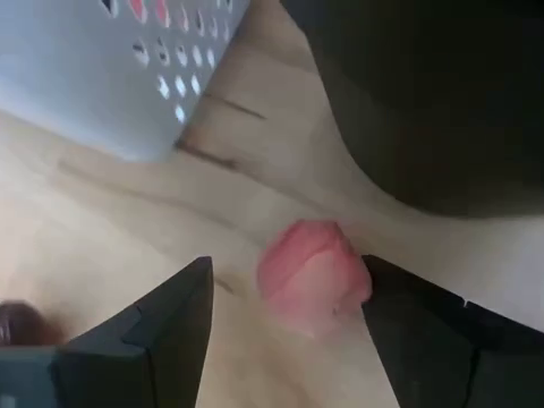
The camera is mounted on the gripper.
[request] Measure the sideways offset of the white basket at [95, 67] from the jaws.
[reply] For the fingers to line up with the white basket at [95, 67], the hand should shift 1.8 in to the left.
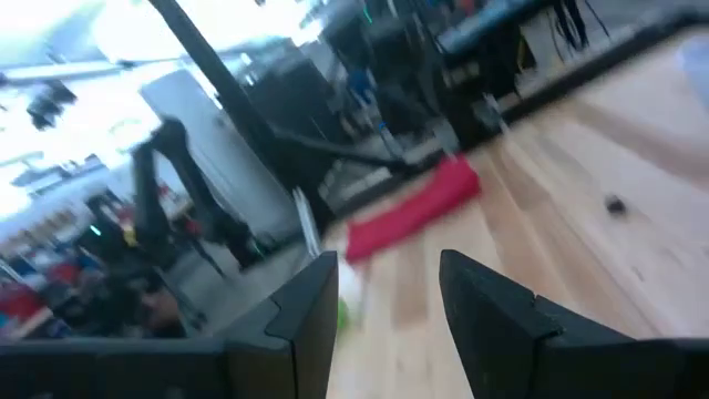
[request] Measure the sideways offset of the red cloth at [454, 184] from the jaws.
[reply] For the fingers to line up with the red cloth at [454, 184], the hand should shift 5.3 in to the right.
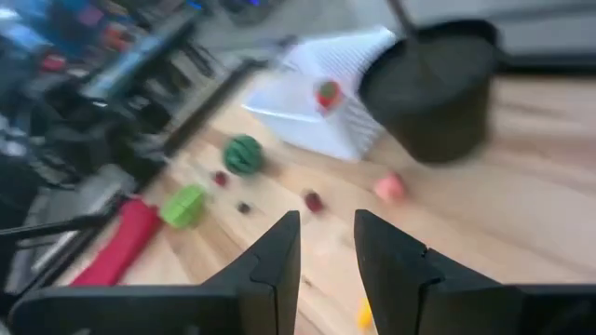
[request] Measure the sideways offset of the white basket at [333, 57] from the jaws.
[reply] For the fingers to line up with the white basket at [333, 57], the hand should shift 1.6 in to the right.
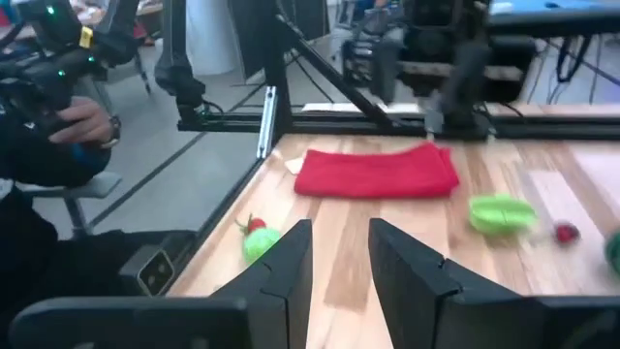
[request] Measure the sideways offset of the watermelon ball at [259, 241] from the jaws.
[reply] For the fingers to line up with the watermelon ball at [259, 241], the hand should shift 2.9 in to the left.
